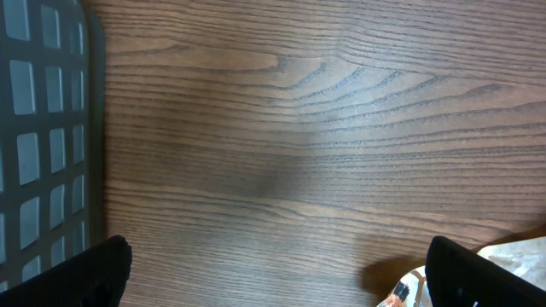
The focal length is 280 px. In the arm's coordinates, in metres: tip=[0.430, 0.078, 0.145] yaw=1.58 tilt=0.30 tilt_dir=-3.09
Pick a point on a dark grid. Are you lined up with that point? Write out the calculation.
Dark grid: pixel (27, 51)
Going straight down, the gripper lands at: (275, 165)
Error right in the picture: about -0.124 m
Error up in the picture: about 0.075 m
Picture right, in the arm's axes = (cos(yaw), sin(yaw)) = (cos(1.58), sin(1.58)) = (-0.009, 1.000)
Picture up, in the arm's axes = (-sin(yaw), cos(yaw)) = (-1.000, -0.009)
Move = error right * picture right + error up * picture up = -0.124 * (-0.009, 1.000) + 0.075 * (-1.000, -0.009) = (-0.074, -0.125) m
Target = tip + move = (0.430, 0.078) + (-0.074, -0.125) = (0.356, -0.047) m
Distance to move = sqrt((-0.074)^2 + (-0.125)^2) = 0.145 m
Lined up (within 0.02 m)? 0.145 >= 0.02, so no
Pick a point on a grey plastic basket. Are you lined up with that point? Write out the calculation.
Grey plastic basket: pixel (52, 89)
Going straight down, the gripper lands at: (275, 165)
Error right in the picture: about -0.128 m
Error up in the picture: about 0.058 m
Picture right, in the arm's axes = (cos(yaw), sin(yaw)) = (cos(1.58), sin(1.58)) = (-0.009, 1.000)
Picture up, in the arm's axes = (-sin(yaw), cos(yaw)) = (-1.000, -0.009)
Move = error right * picture right + error up * picture up = -0.128 * (-0.009, 1.000) + 0.058 * (-1.000, -0.009) = (-0.057, -0.129) m
Target = tip + move = (0.430, 0.078) + (-0.057, -0.129) = (0.373, -0.051) m
Distance to move = sqrt((-0.057)^2 + (-0.129)^2) = 0.141 m
Lined up (within 0.02 m)? 0.141 >= 0.02, so no
